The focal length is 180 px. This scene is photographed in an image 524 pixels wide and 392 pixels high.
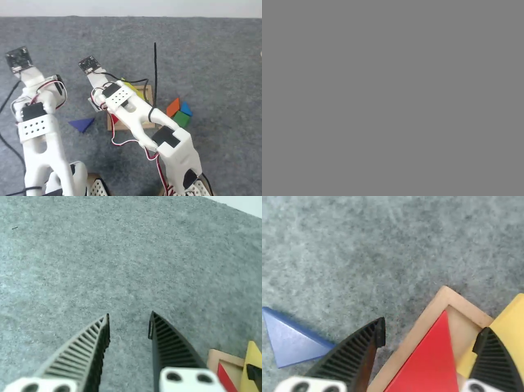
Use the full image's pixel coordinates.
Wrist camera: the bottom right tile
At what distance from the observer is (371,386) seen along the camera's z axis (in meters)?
0.14

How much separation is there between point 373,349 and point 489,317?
0.09m

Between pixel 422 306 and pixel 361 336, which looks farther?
pixel 422 306

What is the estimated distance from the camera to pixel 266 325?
0.456 feet

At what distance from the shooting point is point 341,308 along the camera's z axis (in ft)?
0.48

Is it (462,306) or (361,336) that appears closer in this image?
(361,336)

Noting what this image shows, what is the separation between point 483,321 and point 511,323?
20 millimetres

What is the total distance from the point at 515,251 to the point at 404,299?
0.09 metres

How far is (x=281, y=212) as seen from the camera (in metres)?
0.15

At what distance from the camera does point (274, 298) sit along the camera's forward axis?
148 millimetres

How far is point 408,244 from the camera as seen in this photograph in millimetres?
143

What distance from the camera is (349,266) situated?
0.14 meters

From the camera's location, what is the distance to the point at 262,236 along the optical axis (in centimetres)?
14.8

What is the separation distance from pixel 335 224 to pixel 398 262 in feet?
0.19

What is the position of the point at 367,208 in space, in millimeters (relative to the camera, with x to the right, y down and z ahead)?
(-24, -67, 145)

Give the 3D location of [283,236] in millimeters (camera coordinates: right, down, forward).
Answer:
(-90, -46, 147)
